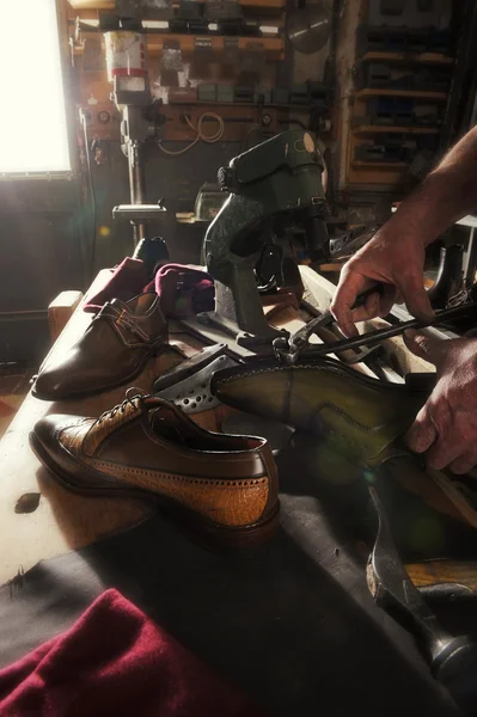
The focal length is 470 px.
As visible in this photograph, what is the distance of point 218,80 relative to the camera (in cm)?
306

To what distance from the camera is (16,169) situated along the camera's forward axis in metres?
2.89

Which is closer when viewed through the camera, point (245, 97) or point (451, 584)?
point (451, 584)

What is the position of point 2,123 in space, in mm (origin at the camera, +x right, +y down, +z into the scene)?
(-1428, -1425, 2873)

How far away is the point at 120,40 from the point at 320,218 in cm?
180

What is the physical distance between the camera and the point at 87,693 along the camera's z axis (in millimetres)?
423

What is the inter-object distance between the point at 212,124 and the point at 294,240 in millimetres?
2125

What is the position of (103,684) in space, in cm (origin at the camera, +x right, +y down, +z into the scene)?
(-12, 30, 43)

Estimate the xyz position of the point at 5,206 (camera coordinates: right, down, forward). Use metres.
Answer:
(-1.43, -0.94, 2.92)

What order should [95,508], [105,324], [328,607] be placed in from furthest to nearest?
[105,324] > [95,508] > [328,607]

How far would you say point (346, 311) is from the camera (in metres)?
0.93

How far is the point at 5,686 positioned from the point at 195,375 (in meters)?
0.61

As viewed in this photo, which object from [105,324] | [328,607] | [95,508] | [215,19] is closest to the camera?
[328,607]

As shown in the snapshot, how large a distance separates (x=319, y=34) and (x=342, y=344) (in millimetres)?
3135

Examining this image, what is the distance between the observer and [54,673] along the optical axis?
436 millimetres

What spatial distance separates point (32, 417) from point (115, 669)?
0.57 meters

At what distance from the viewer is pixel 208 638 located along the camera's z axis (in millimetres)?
496

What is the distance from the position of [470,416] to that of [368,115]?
9.52 ft

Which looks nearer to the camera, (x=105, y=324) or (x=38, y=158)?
(x=105, y=324)

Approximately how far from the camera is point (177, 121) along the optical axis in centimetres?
307

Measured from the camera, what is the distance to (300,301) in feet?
5.24

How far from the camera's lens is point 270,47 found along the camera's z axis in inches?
116

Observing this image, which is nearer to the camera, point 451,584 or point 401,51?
point 451,584
